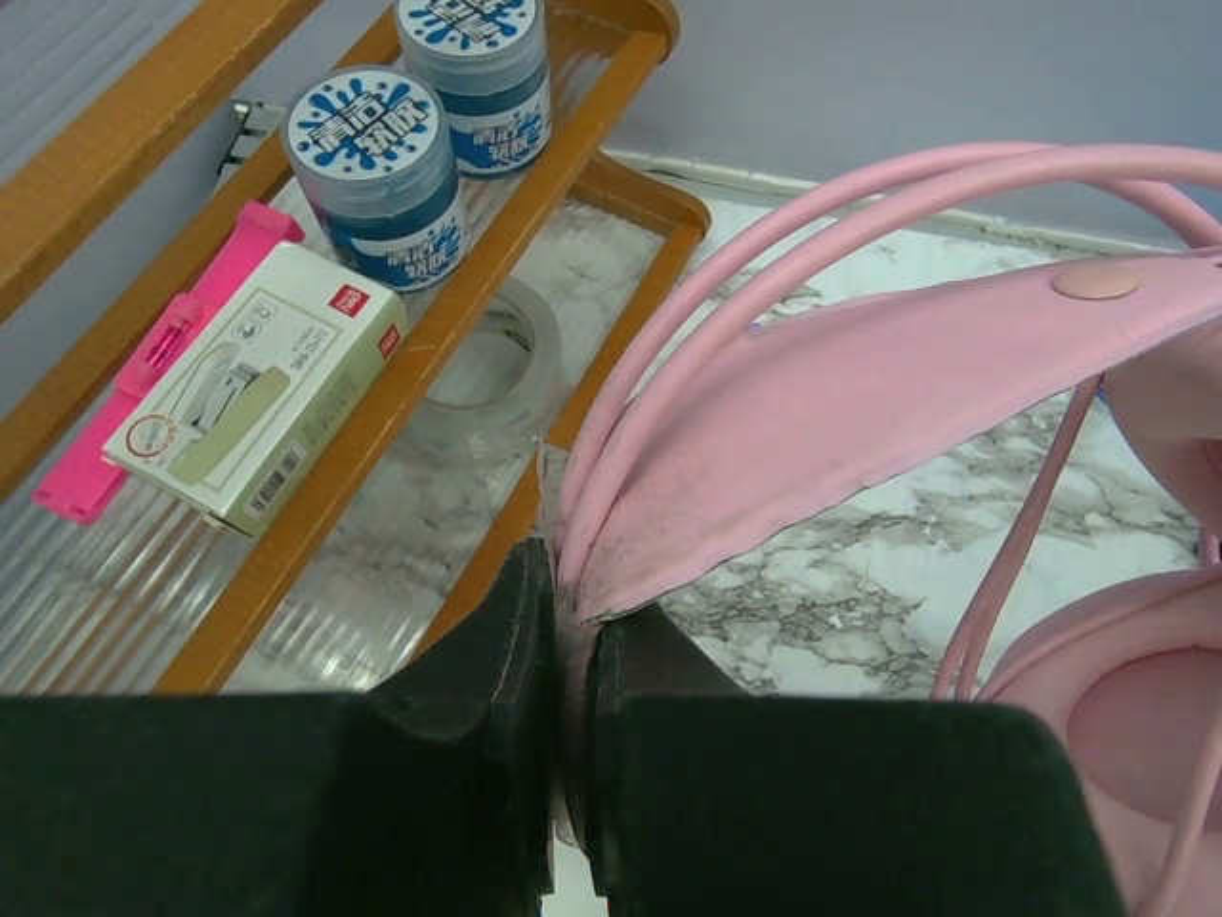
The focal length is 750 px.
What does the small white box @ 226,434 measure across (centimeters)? Around 6.2 cm
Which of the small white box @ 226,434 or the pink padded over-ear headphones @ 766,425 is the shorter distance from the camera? The pink padded over-ear headphones
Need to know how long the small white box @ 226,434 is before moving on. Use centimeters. Around 11.0 cm
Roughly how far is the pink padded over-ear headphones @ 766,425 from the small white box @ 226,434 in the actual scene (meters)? Around 0.236 m
